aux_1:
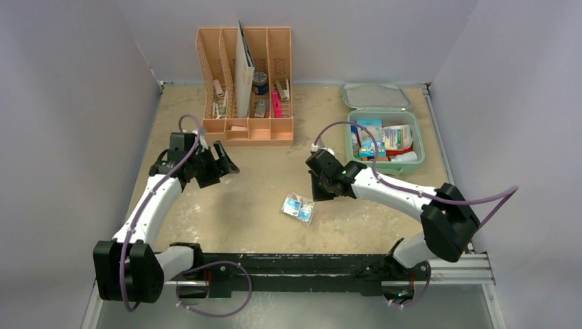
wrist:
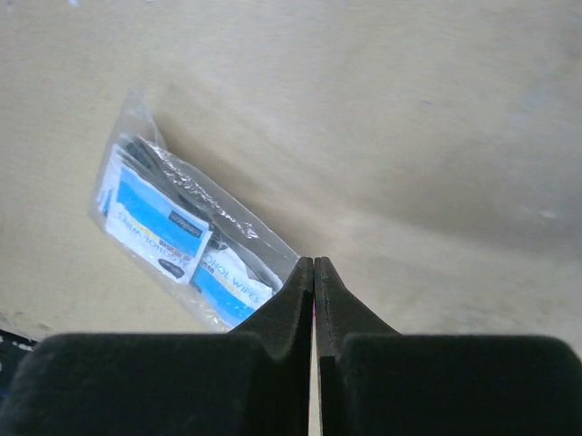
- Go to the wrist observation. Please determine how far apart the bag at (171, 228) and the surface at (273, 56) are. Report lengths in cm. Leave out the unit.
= 8.7
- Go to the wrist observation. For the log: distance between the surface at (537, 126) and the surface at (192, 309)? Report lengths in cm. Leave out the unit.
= 19.2
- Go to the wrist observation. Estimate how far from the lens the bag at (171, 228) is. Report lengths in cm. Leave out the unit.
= 18.4
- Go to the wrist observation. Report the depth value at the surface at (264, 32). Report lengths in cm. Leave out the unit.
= 15.6
